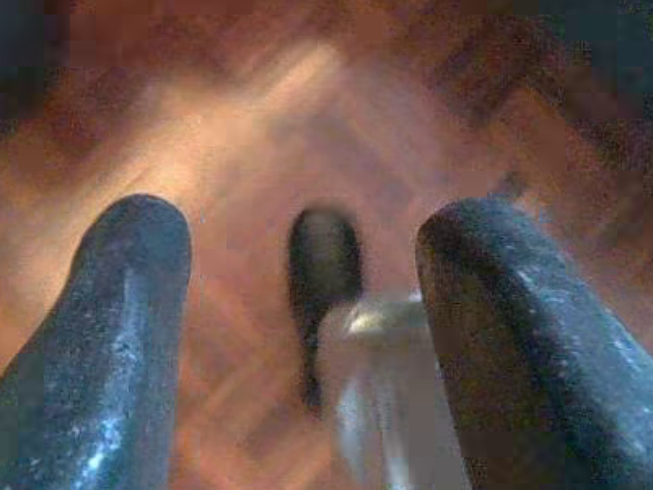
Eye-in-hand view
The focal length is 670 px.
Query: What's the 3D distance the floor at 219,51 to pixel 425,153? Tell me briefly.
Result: It's about 231 millimetres.
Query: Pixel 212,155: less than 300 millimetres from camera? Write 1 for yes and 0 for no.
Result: 0
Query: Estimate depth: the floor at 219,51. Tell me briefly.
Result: Around 638 millimetres.
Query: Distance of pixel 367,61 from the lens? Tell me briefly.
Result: Around 657 millimetres.
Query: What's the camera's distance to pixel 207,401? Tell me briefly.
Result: Maybe 626 millimetres.
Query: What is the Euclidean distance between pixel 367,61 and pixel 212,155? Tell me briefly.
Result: Approximately 183 millimetres.
